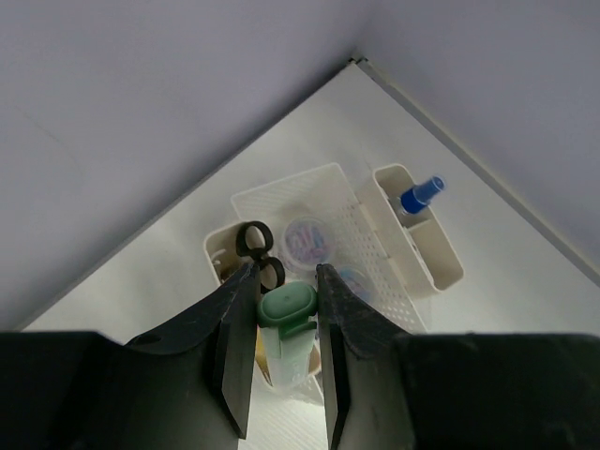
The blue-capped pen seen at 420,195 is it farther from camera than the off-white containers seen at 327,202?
No.
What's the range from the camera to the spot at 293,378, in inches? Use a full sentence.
Looking through the camera, the spot at 293,378 is about 7.8 in away.
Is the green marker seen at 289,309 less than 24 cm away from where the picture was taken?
Yes.
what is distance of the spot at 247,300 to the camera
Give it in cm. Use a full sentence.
The spot at 247,300 sits 11.2 cm from the camera.
